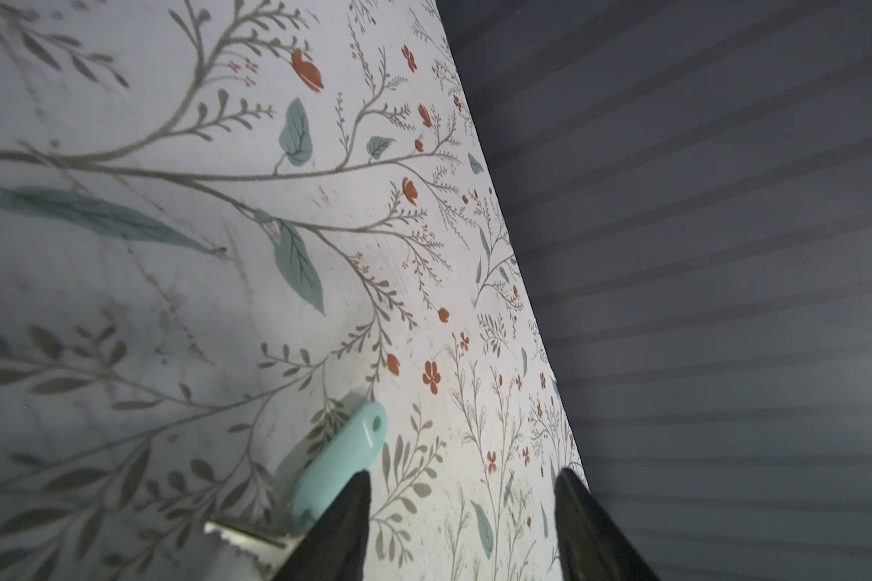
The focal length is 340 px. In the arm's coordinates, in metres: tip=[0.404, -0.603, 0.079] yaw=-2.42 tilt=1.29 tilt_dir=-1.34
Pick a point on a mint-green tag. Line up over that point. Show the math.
Mint-green tag: at (340, 460)
Spot straight below the gripper: (330, 498)
Offset right in the picture ≈ -0.004 m
Offset up in the picture ≈ 0.011 m
Picture right, in the arm's axes = (cos(yaw), sin(yaw)) = (cos(-2.42), sin(-2.42)) = (-0.751, -0.661)
Picture up, in the arm's axes = (-sin(yaw), cos(yaw)) = (0.661, -0.751)
Move = offset right × picture right + offset up × picture up = -0.004 × (-0.751, -0.661) + 0.011 × (0.661, -0.751) = (0.010, -0.006) m
Target = tip + move = (0.404, -0.603) + (0.010, -0.006) = (0.414, -0.609) m
Length of the move = √(0.010² + (-0.006)²) = 0.012 m
Lined up before moving (within 0.02 m)? 0.012 < 0.02, so yes
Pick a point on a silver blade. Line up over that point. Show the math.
Silver blade: at (243, 542)
Spot straight below the gripper: (330, 498)
Offset right in the picture ≈ -0.027 m
Offset up in the picture ≈ -0.011 m
Picture right, in the arm's axes = (cos(yaw), sin(yaw)) = (cos(-2.42), sin(-2.42)) = (-0.751, -0.661)
Picture up, in the arm's axes = (-sin(yaw), cos(yaw)) = (0.661, -0.751)
Move = offset right × picture right + offset up × picture up = -0.027 × (-0.751, -0.661) + (-0.011) × (0.661, -0.751) = (0.013, 0.026) m
Target = tip + move = (0.404, -0.603) + (0.013, 0.026) = (0.417, -0.577) m
Length of the move = √(0.013² + 0.026²) = 0.029 m
Lined up before moving (within 0.02 m)? 0.029 ≥ 0.02, so no
